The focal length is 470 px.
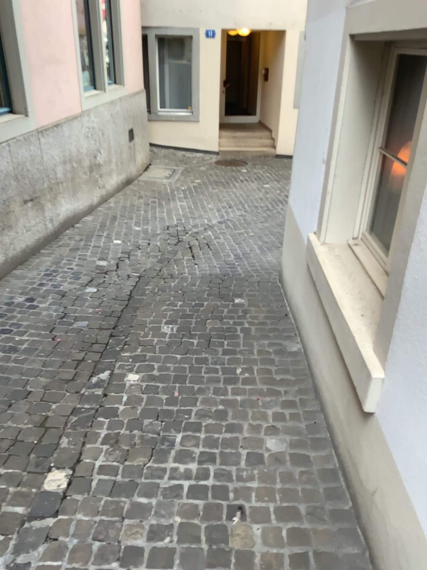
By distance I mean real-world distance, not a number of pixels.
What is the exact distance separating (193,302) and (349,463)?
2.05 meters

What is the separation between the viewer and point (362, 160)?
2.41m

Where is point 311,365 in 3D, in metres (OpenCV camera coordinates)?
(0.56, 0.49, 2.68)

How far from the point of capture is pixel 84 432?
2.31 metres

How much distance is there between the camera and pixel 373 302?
193 cm

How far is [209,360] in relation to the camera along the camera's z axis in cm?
294

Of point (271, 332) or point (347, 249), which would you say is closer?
point (347, 249)

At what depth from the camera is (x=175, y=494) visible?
1.95 meters

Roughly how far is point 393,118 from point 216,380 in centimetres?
169

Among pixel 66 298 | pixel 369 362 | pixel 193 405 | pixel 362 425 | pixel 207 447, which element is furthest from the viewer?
pixel 66 298

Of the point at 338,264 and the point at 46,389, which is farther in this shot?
the point at 46,389

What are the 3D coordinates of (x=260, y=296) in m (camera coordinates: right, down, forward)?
(0.39, 0.14, 3.84)

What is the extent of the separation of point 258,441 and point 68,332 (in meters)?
1.63

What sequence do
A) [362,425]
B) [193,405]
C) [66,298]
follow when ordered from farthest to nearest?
[66,298], [193,405], [362,425]

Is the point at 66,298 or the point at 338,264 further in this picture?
the point at 66,298

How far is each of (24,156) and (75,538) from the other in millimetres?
3568

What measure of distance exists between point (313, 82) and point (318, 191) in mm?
659

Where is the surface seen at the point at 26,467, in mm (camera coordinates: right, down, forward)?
(-814, 826, 2068)

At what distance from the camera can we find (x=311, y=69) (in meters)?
2.80

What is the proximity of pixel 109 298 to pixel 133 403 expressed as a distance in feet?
4.65

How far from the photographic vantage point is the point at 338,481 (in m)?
1.99

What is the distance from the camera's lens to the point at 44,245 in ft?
15.7

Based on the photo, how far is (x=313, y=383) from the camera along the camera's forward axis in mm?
2648
